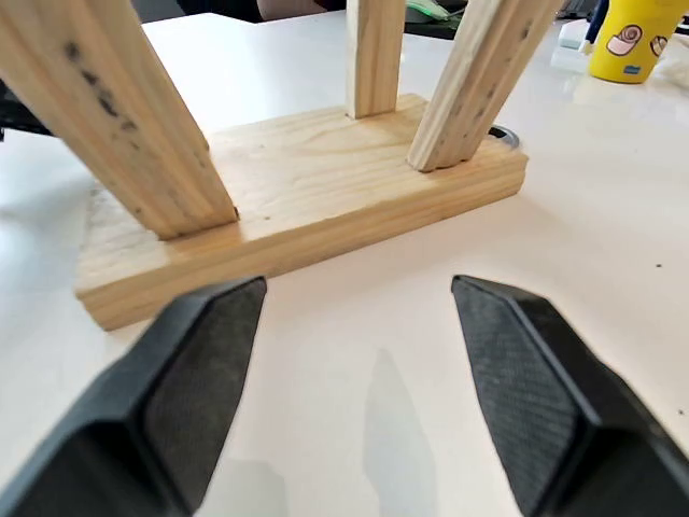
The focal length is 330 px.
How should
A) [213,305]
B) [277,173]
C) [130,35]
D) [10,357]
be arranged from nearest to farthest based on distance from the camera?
[213,305]
[130,35]
[10,357]
[277,173]

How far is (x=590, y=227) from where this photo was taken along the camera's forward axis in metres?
0.19

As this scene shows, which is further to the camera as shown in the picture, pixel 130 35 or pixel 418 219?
pixel 418 219

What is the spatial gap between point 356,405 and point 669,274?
167 millimetres

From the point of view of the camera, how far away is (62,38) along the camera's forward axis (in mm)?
90

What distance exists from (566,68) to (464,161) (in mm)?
352

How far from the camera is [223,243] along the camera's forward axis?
0.481ft

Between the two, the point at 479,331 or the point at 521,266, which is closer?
the point at 479,331

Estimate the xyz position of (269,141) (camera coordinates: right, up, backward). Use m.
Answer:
(-0.053, 0.089, -0.219)

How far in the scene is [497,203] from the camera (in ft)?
0.67

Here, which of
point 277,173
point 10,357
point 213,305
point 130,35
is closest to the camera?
point 213,305

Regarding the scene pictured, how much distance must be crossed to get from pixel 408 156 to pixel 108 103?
14.4 cm

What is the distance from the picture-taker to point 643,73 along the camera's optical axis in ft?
1.19

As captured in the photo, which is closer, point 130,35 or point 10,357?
point 130,35

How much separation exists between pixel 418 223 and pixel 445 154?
0.04 metres

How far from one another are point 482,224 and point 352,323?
103 mm

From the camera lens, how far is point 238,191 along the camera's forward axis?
17.6 cm

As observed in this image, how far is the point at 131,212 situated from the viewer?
137 mm

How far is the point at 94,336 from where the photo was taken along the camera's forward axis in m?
0.14

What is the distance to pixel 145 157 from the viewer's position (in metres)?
0.12

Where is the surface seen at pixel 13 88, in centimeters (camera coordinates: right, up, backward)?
(-10.0, 5.5, -9.5)

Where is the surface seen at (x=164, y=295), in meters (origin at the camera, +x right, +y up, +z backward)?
(-0.082, -0.009, -0.145)

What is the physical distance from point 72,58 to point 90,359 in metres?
0.11
